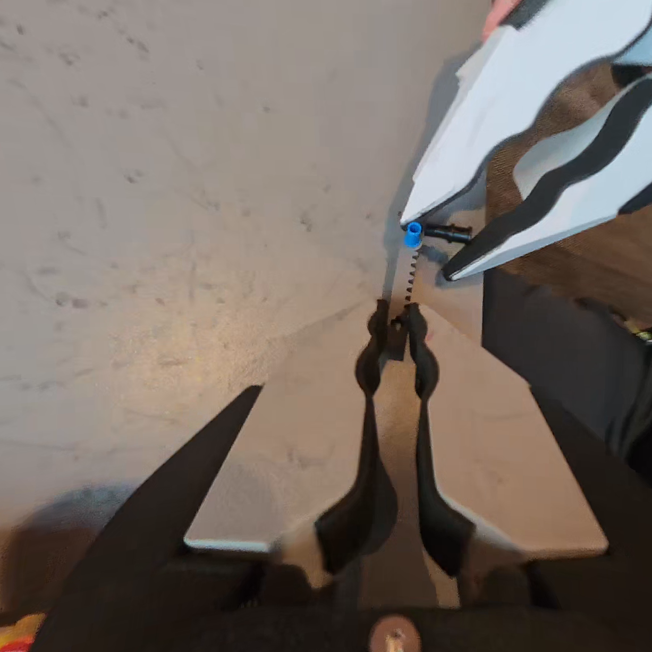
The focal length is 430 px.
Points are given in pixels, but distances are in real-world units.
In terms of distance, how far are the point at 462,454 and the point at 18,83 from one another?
156 mm

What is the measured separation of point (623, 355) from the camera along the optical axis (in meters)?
0.312

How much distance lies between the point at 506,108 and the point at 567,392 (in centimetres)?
23.9

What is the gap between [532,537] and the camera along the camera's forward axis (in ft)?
0.193

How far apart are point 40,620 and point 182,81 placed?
0.502 ft

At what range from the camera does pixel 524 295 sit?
1.042 feet

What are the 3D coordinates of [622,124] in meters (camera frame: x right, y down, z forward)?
(0.099, -0.067, 0.131)

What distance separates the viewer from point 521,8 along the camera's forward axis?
0.113 m

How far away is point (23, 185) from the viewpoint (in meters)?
0.134

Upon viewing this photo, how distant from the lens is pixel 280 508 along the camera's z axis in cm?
7.0

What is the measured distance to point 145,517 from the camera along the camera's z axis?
7.3 cm

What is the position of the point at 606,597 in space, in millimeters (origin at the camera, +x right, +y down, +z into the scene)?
(38, 37, 50)

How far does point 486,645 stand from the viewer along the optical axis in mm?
45

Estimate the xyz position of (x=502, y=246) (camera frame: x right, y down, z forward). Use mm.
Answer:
(64, -28, 146)

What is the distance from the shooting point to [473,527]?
0.062 meters
